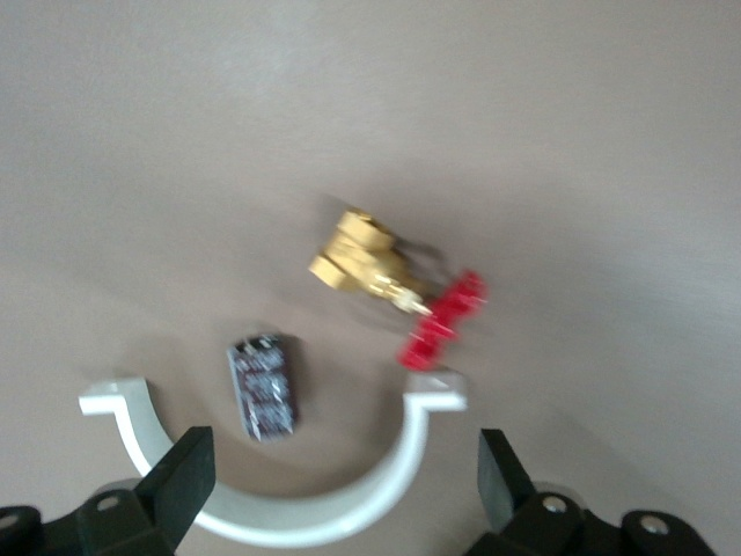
<question>What is the distance between the small dark capacitor near (x=263, y=386) and the white curved clip near (x=291, y=525), measured point to point in cm? A rough figure will do.</question>
<answer>9 centimeters</answer>
<question>What width must the gripper clear to close on the small dark capacitor near (x=263, y=386) in cm? A rough figure will do.</question>
<answer>3 centimeters</answer>
<question>Tell me which of the red handle near (x=432, y=333) and the white curved clip near (x=291, y=525) is more distant from the lens.</question>
<answer>the white curved clip</answer>
